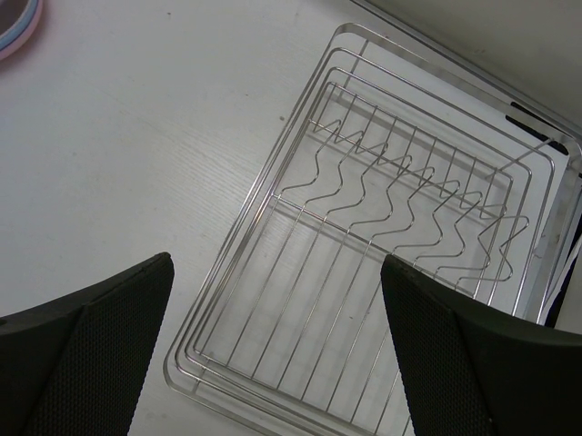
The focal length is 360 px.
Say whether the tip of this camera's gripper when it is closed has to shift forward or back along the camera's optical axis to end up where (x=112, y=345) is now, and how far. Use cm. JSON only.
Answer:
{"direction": "back", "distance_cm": 5.0}

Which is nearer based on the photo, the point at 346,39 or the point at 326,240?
the point at 326,240

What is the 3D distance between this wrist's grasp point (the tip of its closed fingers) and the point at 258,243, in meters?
0.283

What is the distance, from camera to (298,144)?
1.506 feet

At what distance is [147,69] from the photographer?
451 mm

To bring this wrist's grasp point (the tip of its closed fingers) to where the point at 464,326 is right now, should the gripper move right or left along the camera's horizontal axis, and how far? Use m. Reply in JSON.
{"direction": "right", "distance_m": 0.045}

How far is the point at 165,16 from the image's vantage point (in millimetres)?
467

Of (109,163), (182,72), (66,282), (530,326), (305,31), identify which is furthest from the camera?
(305,31)

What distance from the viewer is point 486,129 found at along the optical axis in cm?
49.8

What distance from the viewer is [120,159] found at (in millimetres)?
427

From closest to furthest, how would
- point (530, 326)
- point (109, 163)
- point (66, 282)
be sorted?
point (530, 326) → point (66, 282) → point (109, 163)

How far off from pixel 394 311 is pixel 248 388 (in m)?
0.322

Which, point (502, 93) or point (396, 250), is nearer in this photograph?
point (396, 250)

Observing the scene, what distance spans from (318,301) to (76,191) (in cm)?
31.3

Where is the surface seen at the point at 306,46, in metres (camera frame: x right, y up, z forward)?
(0.021, 0.243, 0.487)

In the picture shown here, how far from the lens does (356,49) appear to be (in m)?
0.495

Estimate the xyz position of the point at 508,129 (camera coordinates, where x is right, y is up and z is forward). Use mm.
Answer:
(311, 135, 504)

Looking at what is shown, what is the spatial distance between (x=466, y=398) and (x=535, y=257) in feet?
1.614

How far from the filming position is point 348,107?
18.74 inches

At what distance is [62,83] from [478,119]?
552 mm

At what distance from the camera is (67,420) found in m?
0.081

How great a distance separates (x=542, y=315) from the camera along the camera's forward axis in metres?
0.467

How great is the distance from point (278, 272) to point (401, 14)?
1.340ft

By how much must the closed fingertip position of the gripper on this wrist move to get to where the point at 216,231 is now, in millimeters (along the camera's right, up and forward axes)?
(-83, 7, 277)

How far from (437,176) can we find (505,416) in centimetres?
44.7

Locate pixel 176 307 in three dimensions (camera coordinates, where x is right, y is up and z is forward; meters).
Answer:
(-0.131, -0.096, 0.405)

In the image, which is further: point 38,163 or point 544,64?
point 544,64
